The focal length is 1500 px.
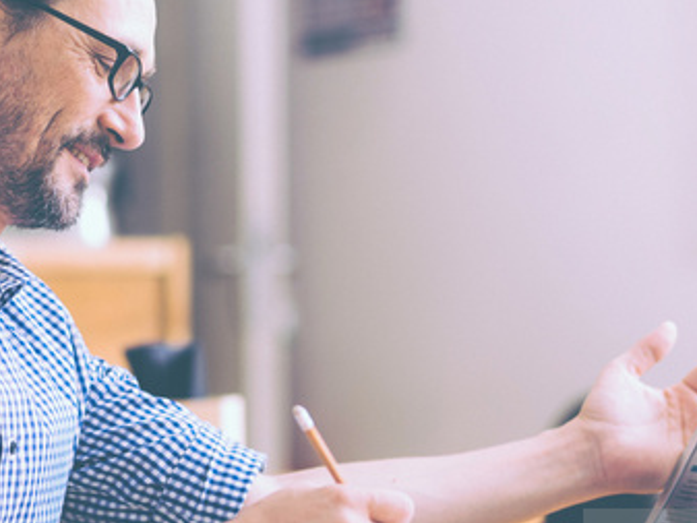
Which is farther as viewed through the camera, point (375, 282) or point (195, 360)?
point (375, 282)

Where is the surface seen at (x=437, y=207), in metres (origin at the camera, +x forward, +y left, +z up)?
(3.86, -0.23, 0.14)

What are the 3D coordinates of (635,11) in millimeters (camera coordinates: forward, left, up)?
(3315, -623, 544)

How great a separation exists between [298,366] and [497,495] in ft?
9.40

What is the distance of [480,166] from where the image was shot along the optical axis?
373cm

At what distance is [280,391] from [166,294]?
63 cm

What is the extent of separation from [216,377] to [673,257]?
1446 millimetres

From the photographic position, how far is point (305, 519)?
1161 millimetres

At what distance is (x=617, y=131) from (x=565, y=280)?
36cm

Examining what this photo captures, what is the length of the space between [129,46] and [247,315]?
247 centimetres

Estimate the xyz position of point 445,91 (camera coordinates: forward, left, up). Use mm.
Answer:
(3845, -246, 431)

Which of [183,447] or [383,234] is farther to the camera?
[383,234]

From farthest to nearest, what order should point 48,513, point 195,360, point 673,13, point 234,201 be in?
point 234,201, point 673,13, point 195,360, point 48,513

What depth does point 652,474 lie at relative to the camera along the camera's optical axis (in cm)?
152

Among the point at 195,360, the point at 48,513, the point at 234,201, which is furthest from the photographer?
the point at 234,201

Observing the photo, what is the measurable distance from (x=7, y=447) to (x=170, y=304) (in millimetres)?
2372

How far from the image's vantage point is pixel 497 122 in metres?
3.69

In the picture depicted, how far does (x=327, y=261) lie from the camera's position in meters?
4.25

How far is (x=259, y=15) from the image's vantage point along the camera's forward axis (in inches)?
149

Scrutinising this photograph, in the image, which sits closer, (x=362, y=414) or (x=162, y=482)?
(x=162, y=482)

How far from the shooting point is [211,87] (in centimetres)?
411

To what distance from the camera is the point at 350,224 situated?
13.7 ft

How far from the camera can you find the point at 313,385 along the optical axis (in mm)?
4322
